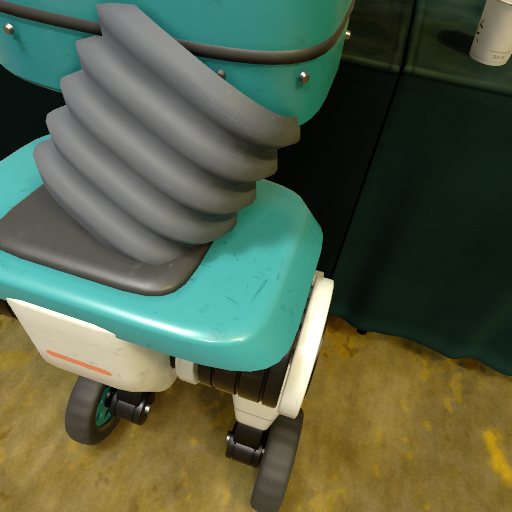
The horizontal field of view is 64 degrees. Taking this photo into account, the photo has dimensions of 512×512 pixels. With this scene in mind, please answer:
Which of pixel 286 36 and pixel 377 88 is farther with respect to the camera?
pixel 377 88

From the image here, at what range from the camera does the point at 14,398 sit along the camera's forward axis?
982mm

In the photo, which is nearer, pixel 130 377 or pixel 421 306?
pixel 130 377

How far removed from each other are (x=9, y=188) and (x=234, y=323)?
0.24m

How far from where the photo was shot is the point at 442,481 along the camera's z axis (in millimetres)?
924

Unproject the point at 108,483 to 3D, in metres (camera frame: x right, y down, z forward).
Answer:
(-0.315, 0.487, 0.882)

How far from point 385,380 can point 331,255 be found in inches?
16.34

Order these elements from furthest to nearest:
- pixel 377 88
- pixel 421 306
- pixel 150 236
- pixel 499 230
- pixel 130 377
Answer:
pixel 421 306 > pixel 499 230 > pixel 377 88 > pixel 130 377 > pixel 150 236

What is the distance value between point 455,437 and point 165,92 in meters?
1.05

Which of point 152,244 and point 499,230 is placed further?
point 499,230

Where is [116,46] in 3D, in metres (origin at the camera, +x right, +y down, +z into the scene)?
(-0.086, -0.129, 0.254)

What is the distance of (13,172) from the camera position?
37.8 centimetres

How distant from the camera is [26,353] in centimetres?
105.5

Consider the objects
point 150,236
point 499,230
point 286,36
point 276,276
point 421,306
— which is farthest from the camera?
point 421,306

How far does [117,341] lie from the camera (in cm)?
30.0

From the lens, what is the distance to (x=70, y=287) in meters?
0.29

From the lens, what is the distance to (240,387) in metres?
0.37

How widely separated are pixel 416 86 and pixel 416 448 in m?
0.80

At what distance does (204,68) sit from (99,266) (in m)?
0.15

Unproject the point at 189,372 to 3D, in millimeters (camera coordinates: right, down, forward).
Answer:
(-60, 105, 371)

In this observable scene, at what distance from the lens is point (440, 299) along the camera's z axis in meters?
0.90

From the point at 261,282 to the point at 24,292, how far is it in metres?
0.17

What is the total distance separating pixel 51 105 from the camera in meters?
0.82
